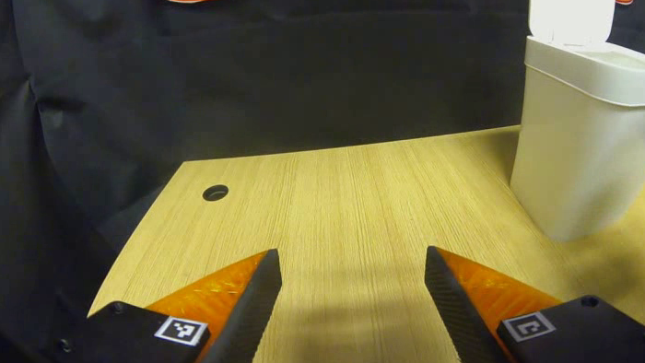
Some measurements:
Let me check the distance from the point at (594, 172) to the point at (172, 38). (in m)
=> 0.612
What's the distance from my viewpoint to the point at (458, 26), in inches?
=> 14.9
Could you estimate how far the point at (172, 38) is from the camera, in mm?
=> 366
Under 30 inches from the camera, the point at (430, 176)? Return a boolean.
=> True
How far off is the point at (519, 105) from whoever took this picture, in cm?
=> 50.8
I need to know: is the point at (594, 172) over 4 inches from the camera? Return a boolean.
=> True
